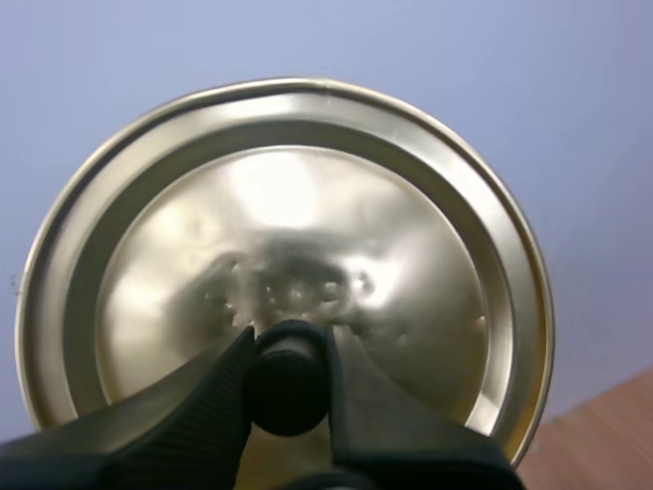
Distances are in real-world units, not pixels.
From the spot at [552, 128] to the spot at [600, 325] it is 30.5 centimetres.
The spot at [624, 52] lies at roughly 32.9 centimetres from the camera.
Of the spot at [5, 334] and the spot at [600, 325], the one farther from the camera is the spot at [600, 325].
The spot at [542, 43] appears at a camera distance of 31.0 centimetres.
The distance from the camera to the spot at [552, 128] comes out to 34.7 centimetres.
The spot at [142, 32] lies at roughly 27.6 centimetres from the camera.
The spot at [586, 83] appears at a camera distance of 33.4 centimetres.
